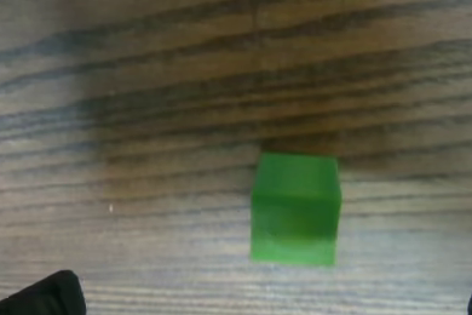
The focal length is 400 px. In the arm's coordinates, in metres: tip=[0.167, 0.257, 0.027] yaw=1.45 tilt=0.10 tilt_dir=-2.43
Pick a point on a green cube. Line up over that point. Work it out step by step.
Green cube: pixel (297, 192)
Where the gripper would land: (285, 244)
Error right in the image ≈ 0.002 m
Error up in the image ≈ 0.016 m
Image right, in the arm's axes = (cos(yaw), sin(yaw)) = (cos(1.45), sin(1.45)) = (0.121, 0.993)
Image up, in the arm's axes = (-sin(yaw), cos(yaw)) = (-0.993, 0.121)
Move = error right × image right + error up × image up = 0.002 × (0.121, 0.993) + 0.016 × (-0.993, 0.121) = (-0.016, 0.004) m
New position = tip + move = (0.167, 0.257) + (-0.016, 0.004) = (0.151, 0.261) m
Length of the move = √((-0.016)² + 0.004²) = 0.016 m
Lined up to begin with (within 0.02 m)? 0.016 < 0.02, so yes
